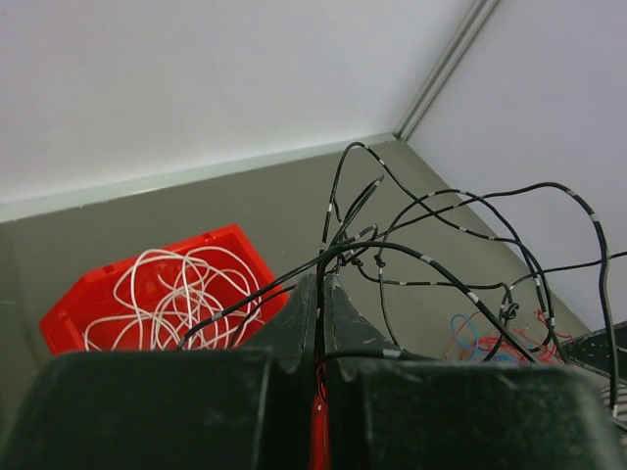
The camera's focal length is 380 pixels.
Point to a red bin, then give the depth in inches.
column 73, row 313, 12.2 inches
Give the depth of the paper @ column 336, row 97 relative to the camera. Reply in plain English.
No paper in view, so I can't say.
